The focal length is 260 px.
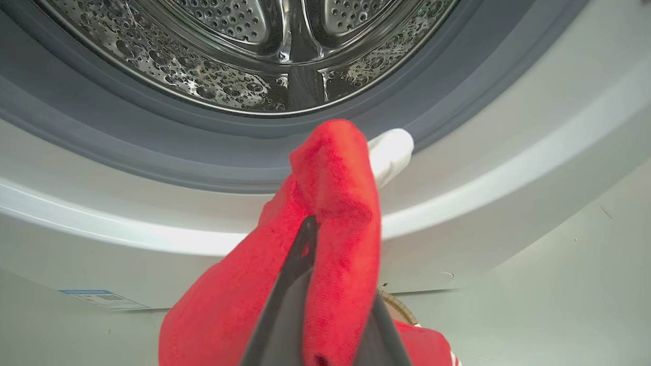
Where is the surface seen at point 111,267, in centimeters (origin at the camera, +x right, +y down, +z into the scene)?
(-21.8, 8.6, 25.4)

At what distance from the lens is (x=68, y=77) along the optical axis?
0.527ft

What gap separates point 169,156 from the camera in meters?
0.168

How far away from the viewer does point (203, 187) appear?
18.9 centimetres

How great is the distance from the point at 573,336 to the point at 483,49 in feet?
2.266

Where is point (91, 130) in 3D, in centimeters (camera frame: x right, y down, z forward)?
(-13.7, -3.1, 15.0)

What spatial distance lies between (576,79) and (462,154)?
68 millimetres

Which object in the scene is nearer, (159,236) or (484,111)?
(484,111)

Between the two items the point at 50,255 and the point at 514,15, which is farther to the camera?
the point at 50,255

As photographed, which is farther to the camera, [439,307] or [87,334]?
[439,307]

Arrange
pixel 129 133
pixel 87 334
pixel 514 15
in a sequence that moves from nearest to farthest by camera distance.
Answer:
pixel 514 15, pixel 129 133, pixel 87 334

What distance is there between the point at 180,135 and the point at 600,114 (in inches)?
10.52

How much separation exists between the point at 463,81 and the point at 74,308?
560 millimetres

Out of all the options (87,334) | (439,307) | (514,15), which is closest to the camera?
(514,15)

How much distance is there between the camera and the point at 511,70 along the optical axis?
0.396 ft

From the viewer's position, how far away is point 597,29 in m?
0.109

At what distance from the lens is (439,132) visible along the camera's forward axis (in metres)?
0.153

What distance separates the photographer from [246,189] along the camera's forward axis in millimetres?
194

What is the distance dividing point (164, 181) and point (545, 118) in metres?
0.247

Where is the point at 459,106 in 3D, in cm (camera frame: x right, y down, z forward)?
(7.1, -4.0, 13.8)

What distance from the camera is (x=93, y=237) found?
0.667 ft

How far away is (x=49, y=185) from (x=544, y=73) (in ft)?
1.043

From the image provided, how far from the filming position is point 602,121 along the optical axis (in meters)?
0.142
